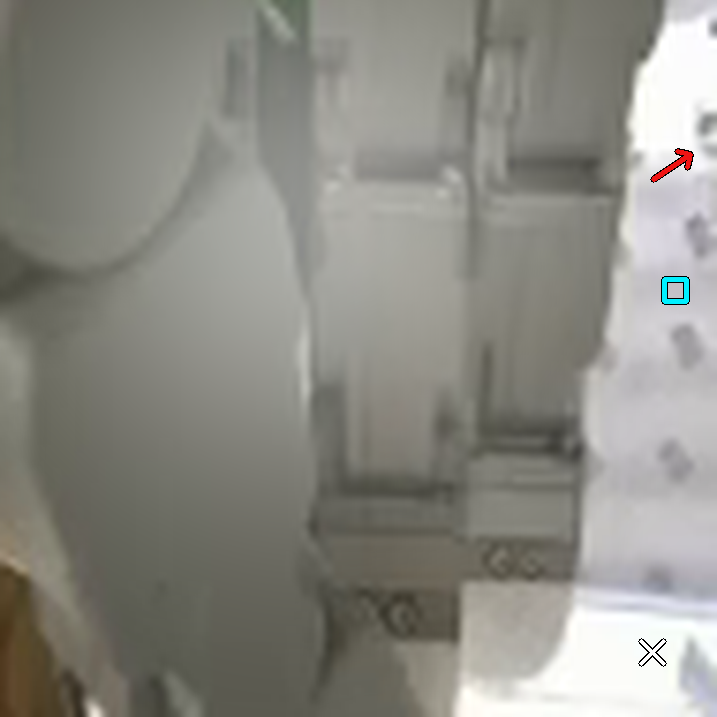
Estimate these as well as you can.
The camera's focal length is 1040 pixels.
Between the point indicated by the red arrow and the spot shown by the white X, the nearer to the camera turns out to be the spot shown by the white X.
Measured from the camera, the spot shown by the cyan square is 28.7 centimetres away.
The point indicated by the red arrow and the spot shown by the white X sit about 12.8 centimetres from each other.
